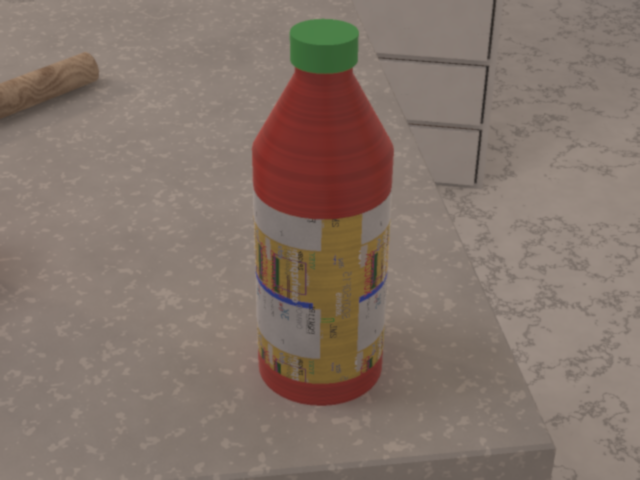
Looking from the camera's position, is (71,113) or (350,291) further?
(71,113)

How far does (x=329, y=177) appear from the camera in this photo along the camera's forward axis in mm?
449

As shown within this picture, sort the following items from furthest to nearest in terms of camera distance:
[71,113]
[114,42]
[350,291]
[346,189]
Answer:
1. [114,42]
2. [71,113]
3. [350,291]
4. [346,189]

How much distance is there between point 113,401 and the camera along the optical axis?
523 mm

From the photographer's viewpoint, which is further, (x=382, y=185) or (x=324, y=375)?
(x=324, y=375)

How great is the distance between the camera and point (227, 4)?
99.0 centimetres

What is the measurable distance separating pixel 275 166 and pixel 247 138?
0.310 m

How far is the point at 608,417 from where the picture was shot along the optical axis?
5.014ft

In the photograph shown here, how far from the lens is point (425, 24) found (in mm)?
1898

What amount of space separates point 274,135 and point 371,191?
5.0cm

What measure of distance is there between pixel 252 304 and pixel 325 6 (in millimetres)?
476

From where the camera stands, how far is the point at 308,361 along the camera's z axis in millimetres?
506

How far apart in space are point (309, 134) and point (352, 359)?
123 millimetres

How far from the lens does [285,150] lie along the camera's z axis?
1.485 ft

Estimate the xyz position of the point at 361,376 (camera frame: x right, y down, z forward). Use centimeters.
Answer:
(2.1, 6.9, 52.0)

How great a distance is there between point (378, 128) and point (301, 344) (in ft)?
0.371

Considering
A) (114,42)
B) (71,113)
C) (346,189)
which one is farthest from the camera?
(114,42)

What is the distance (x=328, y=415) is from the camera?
51.5 centimetres

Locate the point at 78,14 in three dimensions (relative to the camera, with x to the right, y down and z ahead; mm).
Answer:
(-226, -211, 964)

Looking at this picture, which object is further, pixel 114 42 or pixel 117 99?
pixel 114 42

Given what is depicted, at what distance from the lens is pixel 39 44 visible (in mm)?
904

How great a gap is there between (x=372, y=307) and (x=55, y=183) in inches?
11.74

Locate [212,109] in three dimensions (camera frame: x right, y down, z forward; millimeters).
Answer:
(-84, -102, 801)
